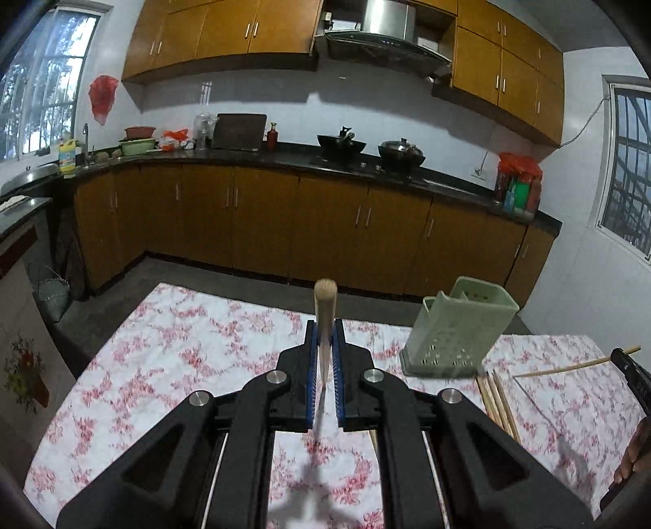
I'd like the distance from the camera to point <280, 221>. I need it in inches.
56.4 inches

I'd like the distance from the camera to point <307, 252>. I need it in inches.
59.8 inches

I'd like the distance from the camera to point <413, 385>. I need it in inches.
12.4 inches

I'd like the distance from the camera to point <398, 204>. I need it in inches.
53.2 inches

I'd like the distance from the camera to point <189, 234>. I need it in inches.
59.0 inches

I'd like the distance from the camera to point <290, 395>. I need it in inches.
2.7 inches

